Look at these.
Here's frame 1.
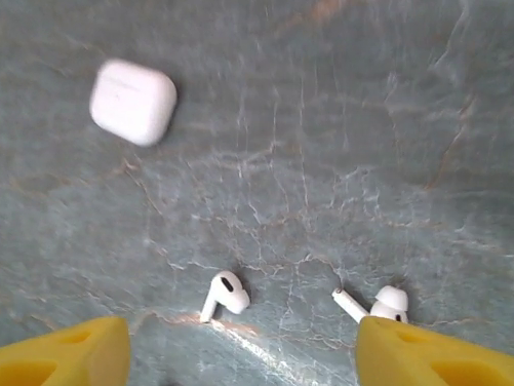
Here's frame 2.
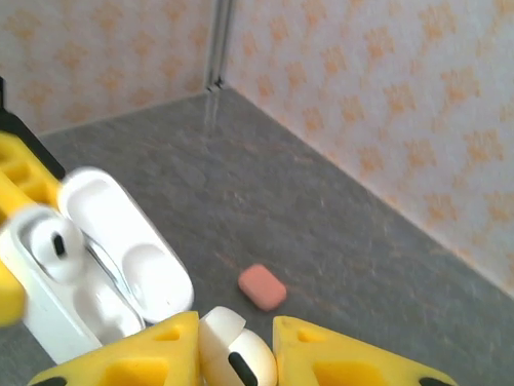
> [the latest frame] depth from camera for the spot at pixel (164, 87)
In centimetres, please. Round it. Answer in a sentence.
The spot at pixel (164, 87) sits 89 centimeters from the camera.
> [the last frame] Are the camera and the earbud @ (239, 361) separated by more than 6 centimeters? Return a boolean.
True
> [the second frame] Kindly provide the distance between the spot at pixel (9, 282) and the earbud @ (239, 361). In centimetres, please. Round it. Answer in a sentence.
distance from the spot at pixel (9, 282) to the earbud @ (239, 361) is roughly 8 centimeters
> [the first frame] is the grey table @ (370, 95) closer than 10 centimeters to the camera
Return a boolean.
False
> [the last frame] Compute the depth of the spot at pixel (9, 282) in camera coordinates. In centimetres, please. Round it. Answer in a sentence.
From the lens, the spot at pixel (9, 282) is about 12 centimeters away.
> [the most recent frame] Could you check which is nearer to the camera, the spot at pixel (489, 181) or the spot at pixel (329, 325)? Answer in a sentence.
Depth-wise, of the spot at pixel (489, 181) and the spot at pixel (329, 325), the nearer is the spot at pixel (329, 325).
